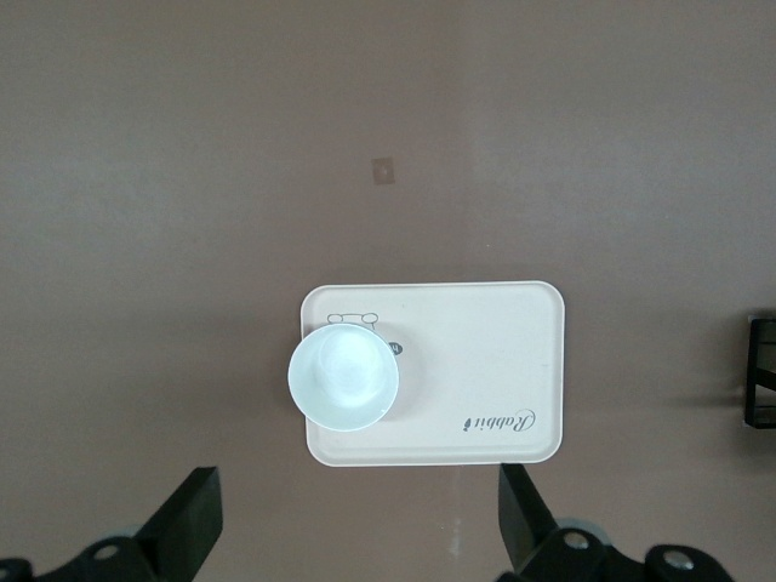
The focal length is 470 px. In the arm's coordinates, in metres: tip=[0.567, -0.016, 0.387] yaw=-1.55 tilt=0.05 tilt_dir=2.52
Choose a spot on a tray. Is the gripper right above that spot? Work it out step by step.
Tray: at (478, 346)
Going straight down, the gripper lands at: (392, 307)
Offset right in the picture ≈ 0.101 m
Offset up in the picture ≈ -0.047 m
Picture right, in the arm's axes = (cos(yaw), sin(yaw)) = (cos(-1.55), sin(-1.55)) = (0.021, -1.000)
Picture up, in the arm's axes = (-sin(yaw), cos(yaw)) = (1.000, 0.021)
Move = offset right · picture right + offset up · picture up = 0.101 · (0.021, -1.000) + (-0.047) · (1.000, 0.021) = (-0.045, -0.102) m
New position = tip + move = (0.567, -0.016) + (-0.045, -0.102) = (0.522, -0.118) m
Distance to move = √((-0.045)² + (-0.102)²) = 0.111 m
Lined up (within 0.02 m)? 0.111 ≥ 0.02, so no
